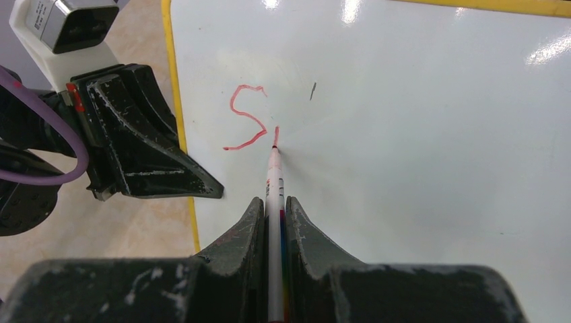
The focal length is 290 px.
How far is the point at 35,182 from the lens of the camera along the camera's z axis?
0.748 feet

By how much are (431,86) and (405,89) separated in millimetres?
12

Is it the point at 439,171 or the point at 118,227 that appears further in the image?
the point at 118,227

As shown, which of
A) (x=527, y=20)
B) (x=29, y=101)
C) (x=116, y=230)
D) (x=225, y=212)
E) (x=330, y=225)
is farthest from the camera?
(x=116, y=230)

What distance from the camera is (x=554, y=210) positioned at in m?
0.156

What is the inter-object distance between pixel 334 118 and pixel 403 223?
0.087 m

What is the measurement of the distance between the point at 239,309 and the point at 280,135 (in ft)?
0.487

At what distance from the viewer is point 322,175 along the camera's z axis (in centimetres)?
20.1

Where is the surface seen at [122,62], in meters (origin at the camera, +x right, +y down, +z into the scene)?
(-0.275, -0.171, 0.487)

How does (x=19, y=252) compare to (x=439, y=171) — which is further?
(x=19, y=252)

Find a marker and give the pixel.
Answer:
(274, 182)

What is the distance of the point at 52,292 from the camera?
31mm

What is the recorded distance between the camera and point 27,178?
226 mm

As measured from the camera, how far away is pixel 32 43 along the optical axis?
0.616 ft

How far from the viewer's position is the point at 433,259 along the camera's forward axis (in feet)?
0.660

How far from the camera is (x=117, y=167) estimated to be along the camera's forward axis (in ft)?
0.756

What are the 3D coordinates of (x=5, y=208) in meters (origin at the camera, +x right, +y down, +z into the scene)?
(-0.227, 0.037, 0.233)

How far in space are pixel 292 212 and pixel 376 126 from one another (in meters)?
0.083
